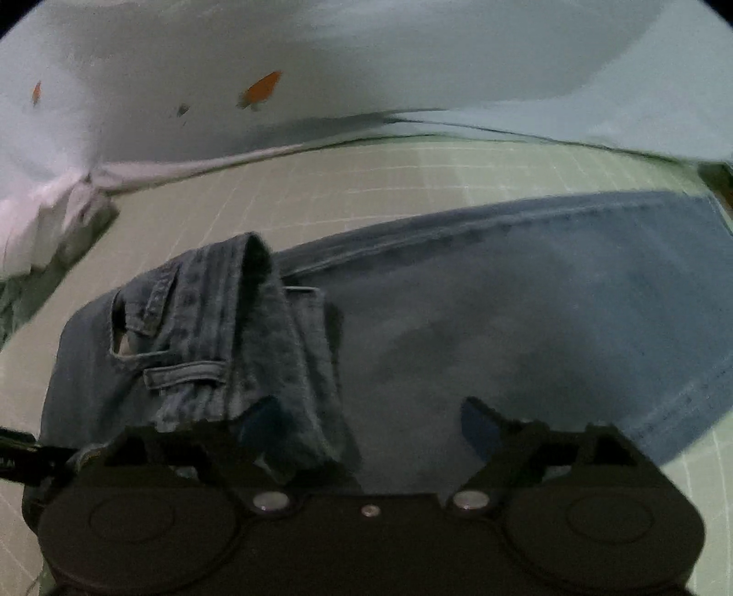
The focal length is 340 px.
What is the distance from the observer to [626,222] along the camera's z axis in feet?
0.846

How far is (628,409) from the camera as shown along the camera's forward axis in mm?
163

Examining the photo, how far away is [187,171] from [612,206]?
0.511 m

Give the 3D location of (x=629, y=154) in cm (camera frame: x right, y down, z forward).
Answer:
(35.5, -22.8, 33.2)

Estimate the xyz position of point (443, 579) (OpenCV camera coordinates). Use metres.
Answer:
(0.010, 0.037, 0.037)

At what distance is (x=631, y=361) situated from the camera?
7.09 inches

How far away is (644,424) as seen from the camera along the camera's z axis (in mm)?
153

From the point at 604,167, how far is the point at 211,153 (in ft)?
1.625

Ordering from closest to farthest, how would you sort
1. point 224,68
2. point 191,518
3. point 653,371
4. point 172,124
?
1. point 191,518
2. point 653,371
3. point 224,68
4. point 172,124

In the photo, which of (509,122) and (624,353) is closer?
(624,353)

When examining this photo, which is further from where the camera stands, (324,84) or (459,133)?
(459,133)

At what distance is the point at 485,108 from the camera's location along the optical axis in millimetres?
315

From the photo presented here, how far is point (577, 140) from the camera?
13.08 inches

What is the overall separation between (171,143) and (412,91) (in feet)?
0.972

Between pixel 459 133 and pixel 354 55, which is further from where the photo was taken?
pixel 459 133

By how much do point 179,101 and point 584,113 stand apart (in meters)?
0.474

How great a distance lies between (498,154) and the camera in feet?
1.224

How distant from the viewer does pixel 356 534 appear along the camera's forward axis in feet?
0.155

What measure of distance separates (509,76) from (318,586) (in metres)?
0.410

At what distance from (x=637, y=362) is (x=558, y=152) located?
309 millimetres

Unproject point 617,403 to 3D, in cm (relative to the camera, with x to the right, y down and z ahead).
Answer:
(15.2, 5.3, 16.8)

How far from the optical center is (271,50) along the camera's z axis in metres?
0.247

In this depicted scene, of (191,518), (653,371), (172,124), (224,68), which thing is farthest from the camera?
(172,124)
